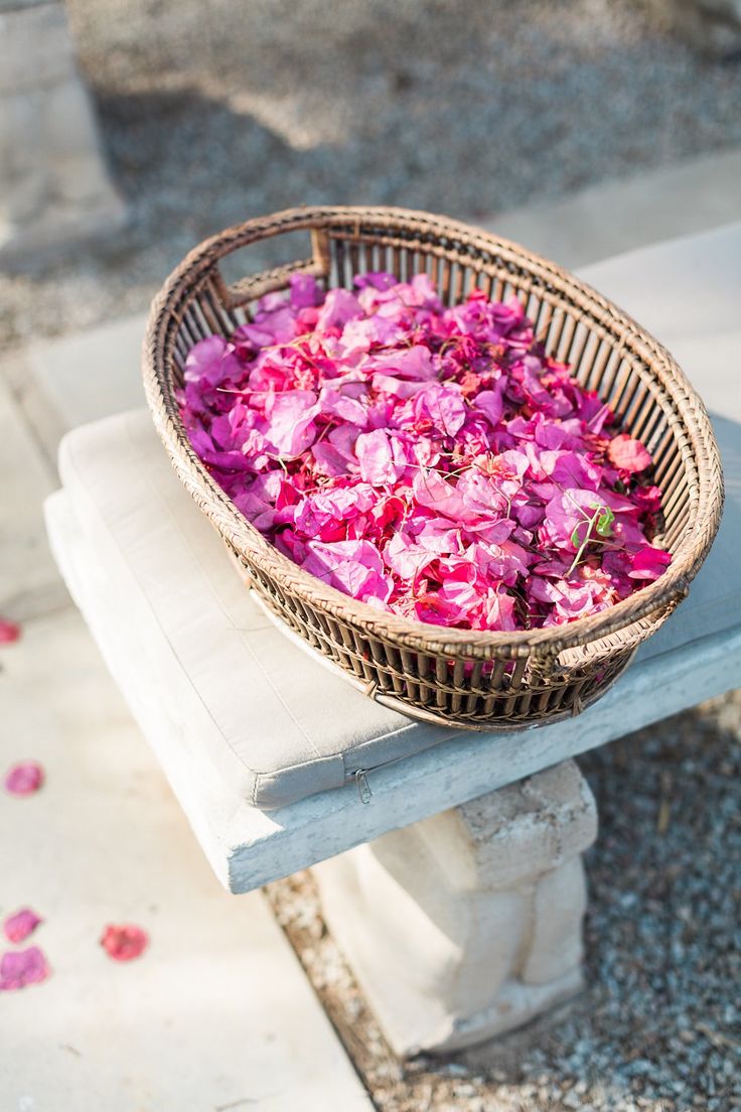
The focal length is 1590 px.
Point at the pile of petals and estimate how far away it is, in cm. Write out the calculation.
Position in the image: (425, 456)
Edges: (191, 350), (668, 563)
Span in the image = √((668 - 191)² + (563 - 350)²) = 522 px
True span ≈ 38.1 cm
Depth = focal length · true span / span in the image = 1590 · 38.1 / 522 = 116.1 cm
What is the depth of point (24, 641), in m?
1.575
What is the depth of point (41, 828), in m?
1.418
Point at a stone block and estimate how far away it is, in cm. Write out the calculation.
Position in the image: (468, 912)
Edges: (371, 1003), (592, 799)
Span in the image = √((592 - 371)² + (1003 - 799)²) = 301 px
True span ≈ 23.9 cm
Depth = focal length · true span / span in the image = 1590 · 23.9 / 301 = 126.2 cm
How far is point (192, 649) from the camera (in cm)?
115.6
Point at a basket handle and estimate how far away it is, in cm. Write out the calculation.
Position in the image: (276, 275)
Edges: (220, 298), (329, 252)
Span in the image = √((329 - 220)² + (298 - 252)²) = 118 px
True span ≈ 10.0 cm
Depth = focal length · true span / span in the image = 1590 · 10.0 / 118 = 134.7 cm
